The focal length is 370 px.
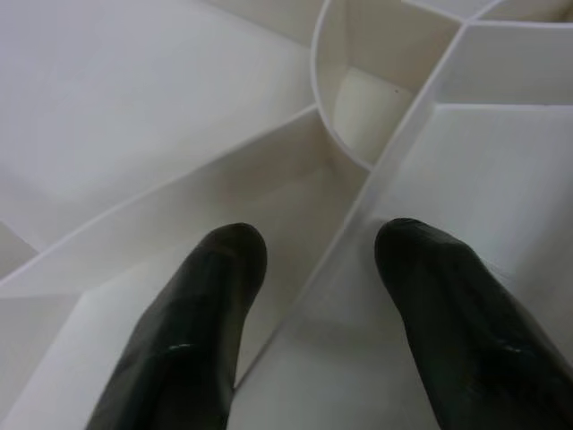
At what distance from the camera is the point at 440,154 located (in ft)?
0.373

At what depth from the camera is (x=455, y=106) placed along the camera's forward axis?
0.391 ft

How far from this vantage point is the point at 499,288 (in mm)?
64

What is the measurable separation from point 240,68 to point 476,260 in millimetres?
122

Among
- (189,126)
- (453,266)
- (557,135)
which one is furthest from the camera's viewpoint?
(189,126)

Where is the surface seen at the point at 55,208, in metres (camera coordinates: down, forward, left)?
(-0.002, 0.143, 0.091)

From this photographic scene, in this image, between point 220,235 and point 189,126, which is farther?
point 189,126

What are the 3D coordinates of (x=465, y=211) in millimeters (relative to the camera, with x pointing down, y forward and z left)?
(-1, 108, -52)

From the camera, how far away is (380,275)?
0.303ft

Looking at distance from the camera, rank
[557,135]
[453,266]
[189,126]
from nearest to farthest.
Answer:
1. [453,266]
2. [557,135]
3. [189,126]

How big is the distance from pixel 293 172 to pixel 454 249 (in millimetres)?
63

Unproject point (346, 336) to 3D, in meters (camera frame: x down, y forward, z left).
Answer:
(0.032, 0.094, -0.015)

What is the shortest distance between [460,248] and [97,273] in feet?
0.371

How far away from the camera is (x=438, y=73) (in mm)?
111

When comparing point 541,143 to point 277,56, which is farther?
point 277,56

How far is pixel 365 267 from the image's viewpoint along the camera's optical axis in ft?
0.331

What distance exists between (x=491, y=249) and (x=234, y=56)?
124 millimetres

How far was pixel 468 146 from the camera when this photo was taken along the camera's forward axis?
0.114 m

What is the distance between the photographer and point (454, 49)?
103 mm

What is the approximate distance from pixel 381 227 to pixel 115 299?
9.2 cm

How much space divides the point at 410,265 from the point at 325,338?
0.100 ft

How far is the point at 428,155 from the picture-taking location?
0.373 feet

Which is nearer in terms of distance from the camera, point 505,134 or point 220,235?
point 220,235
